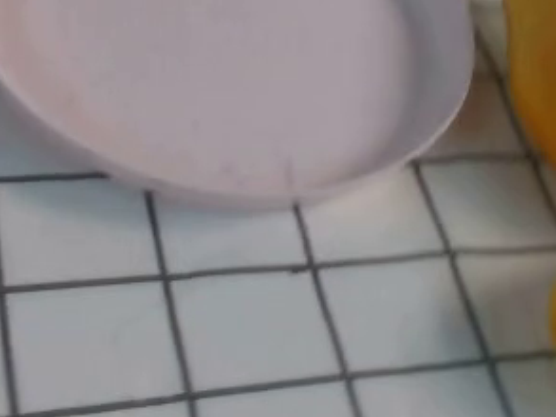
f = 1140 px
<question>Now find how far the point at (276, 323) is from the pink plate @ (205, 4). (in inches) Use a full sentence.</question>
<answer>Taking depth into account, the pink plate @ (205, 4) and the point at (276, 323) are 4.9 in apart.</answer>
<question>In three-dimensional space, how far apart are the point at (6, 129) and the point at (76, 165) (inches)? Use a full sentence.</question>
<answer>distance from the point at (6, 129) to the point at (76, 165) is roughly 1.0 in</answer>
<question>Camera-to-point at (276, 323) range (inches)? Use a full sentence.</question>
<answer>The point at (276, 323) appears at a camera distance of 13.4 in.</answer>
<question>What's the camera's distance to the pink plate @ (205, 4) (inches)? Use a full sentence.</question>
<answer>The distance between the lens and the pink plate @ (205, 4) is 15.8 in.</answer>
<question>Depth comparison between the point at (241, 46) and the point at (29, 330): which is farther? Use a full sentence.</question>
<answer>Of the point at (241, 46) and the point at (29, 330), the camera is farther from the point at (241, 46).</answer>
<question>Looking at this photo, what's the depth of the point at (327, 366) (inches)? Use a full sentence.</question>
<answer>From where the picture was taken, the point at (327, 366) is about 13.2 in away.</answer>
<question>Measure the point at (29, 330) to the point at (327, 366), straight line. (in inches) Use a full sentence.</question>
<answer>The distance from the point at (29, 330) to the point at (327, 366) is 3.3 in.</answer>
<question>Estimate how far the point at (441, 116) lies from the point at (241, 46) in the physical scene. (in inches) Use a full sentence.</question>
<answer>The point at (241, 46) and the point at (441, 116) are 2.9 in apart.</answer>
